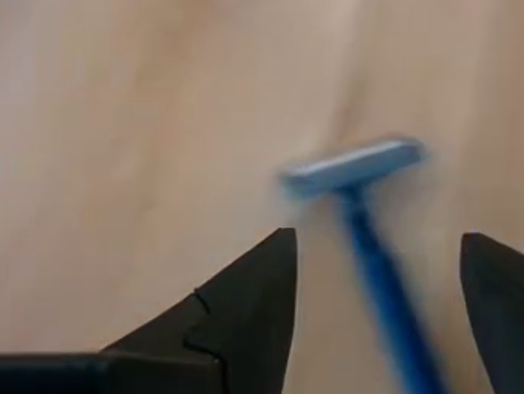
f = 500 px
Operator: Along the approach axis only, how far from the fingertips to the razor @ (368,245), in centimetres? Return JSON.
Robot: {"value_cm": 3.4}
